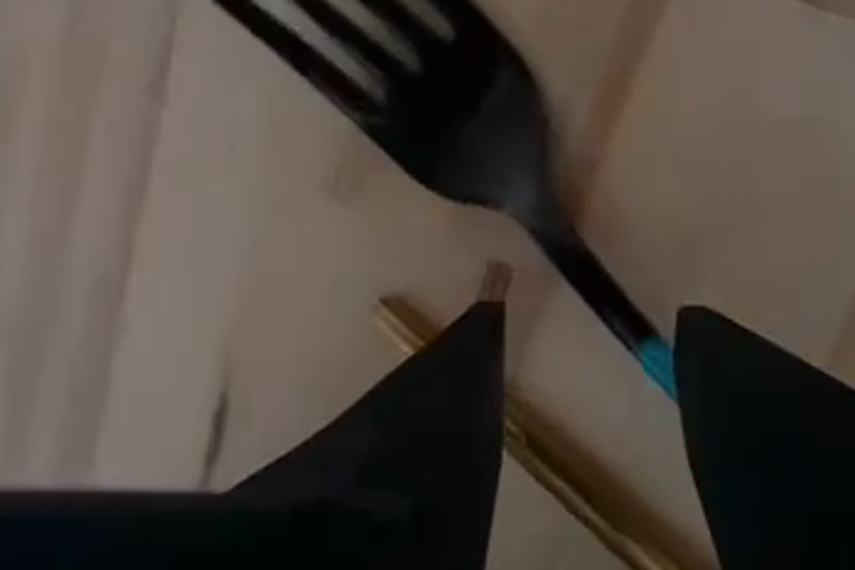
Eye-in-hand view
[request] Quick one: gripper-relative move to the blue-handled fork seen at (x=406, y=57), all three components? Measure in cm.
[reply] 2.9 to the left / 3.6 up / 2.4 forward
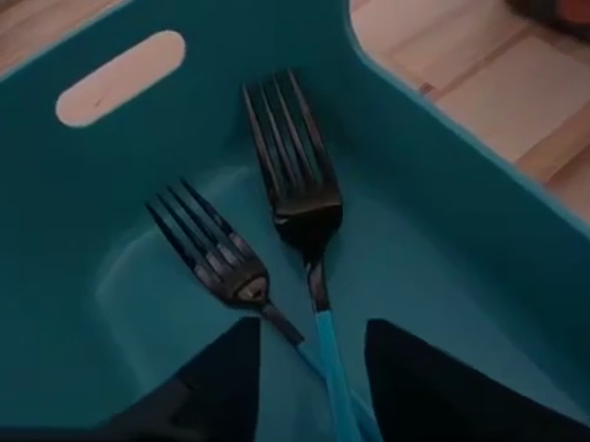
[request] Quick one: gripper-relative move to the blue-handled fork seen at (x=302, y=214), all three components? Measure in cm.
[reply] 0.1 to the left / 1.7 up / 5.6 forward
